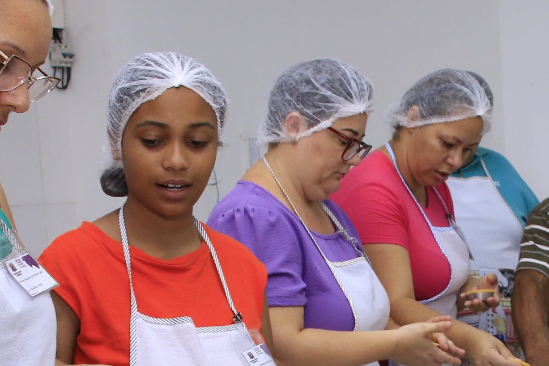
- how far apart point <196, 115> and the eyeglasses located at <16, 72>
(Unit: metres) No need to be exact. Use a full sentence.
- Going straight from point <196, 115> to the eyeglasses located at <16, 72> covers 0.4 m.
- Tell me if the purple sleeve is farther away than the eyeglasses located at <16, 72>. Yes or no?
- yes
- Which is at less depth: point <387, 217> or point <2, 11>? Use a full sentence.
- Of point <2, 11> and point <387, 217>, the one nearer the lens is point <2, 11>.
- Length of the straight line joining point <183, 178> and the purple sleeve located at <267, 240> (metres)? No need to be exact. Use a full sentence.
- Point <183, 178> and the purple sleeve located at <267, 240> sit about 0.3 m from each other.
